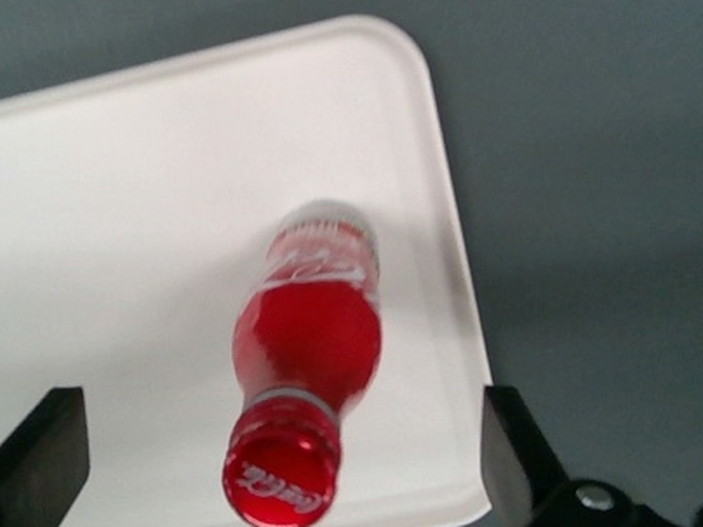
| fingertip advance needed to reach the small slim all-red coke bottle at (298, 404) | 2 centimeters |
